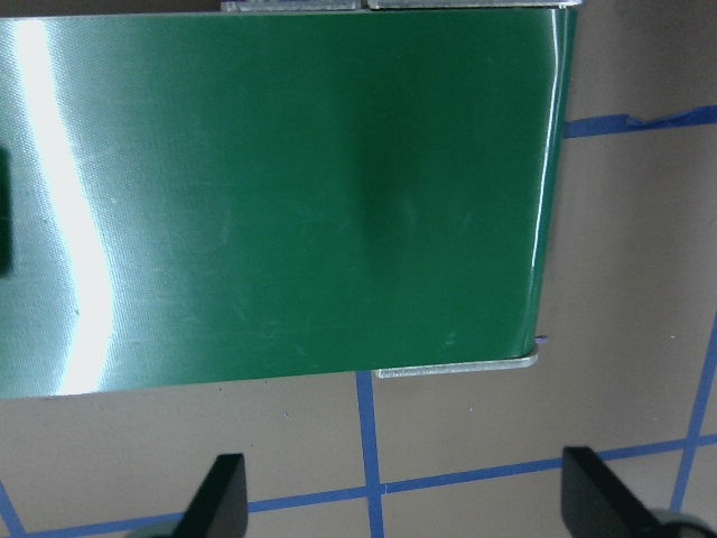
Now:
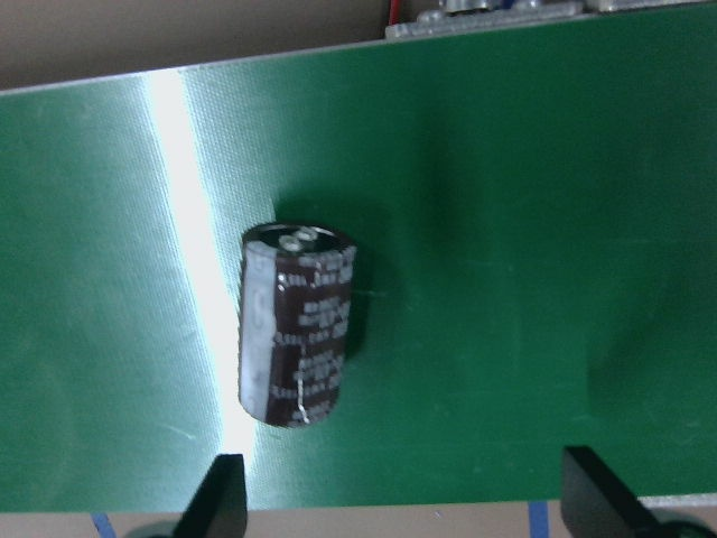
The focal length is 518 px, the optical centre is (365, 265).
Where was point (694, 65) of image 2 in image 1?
[435, 49]
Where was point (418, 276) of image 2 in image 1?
[251, 195]
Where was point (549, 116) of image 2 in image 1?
[341, 78]
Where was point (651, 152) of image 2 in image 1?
[411, 109]
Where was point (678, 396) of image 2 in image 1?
[440, 287]
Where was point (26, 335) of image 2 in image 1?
out of view
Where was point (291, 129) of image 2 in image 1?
[148, 74]
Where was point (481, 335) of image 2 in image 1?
[300, 242]
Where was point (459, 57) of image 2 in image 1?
[275, 30]
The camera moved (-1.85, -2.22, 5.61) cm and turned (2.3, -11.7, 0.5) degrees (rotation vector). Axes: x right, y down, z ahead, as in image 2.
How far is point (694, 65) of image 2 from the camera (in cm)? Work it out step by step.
Same point in image 1: (435, 49)
Lens distortion: small
With the camera's turn undone = (435, 49) rotated by (-2.3, 11.7, -0.5) degrees = (543, 62)
Shift in x = 543 - 694 = -151 px
Pixels from centre = 543 - 365 = 178 px
Depth = (focal length · move right - pixels from centre · move ahead) / shift = (518 · (-1.85) - 178 · 5.61) / (-151) = (-958.3 - 998.58) / (-151) = -1956.88 / (-151) = 13.0 cm
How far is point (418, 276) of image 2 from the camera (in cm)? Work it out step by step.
Same point in image 1: (251, 195)
Lens distortion: small
With the camera's turn undone = (251, 195) rotated by (-2.3, 11.7, -0.5) degrees = (358, 218)
Shift in x = 358 - 418 = -60 px
Pixels from centre = 358 - 365 = -7 px
Depth = (focal length · move right - pixels from centre · move ahead) / shift = (518 · (-1.85) - (-7) · 5.61) / (-60) = (-958.3 - (-39.27)) / (-60) = -919.03 / (-60) = 15.3 cm
